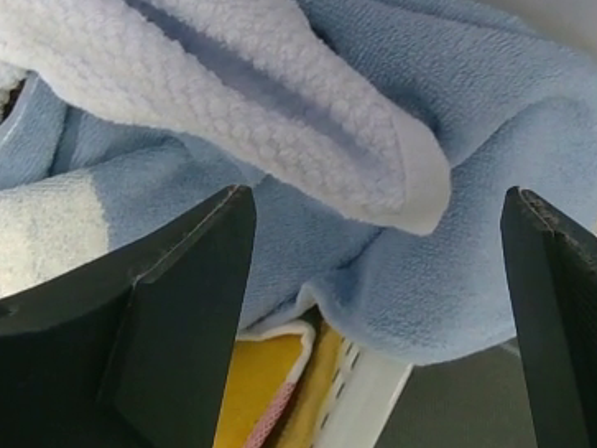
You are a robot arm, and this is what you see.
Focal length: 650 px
Would the light blue towel seen at [522, 111] remain out ahead of the end effector after it moves 6.5 centimetres forward? (Y/N)
N
On which side, left or right, of the fingers is the light blue towel seen at [522, 111]?
right
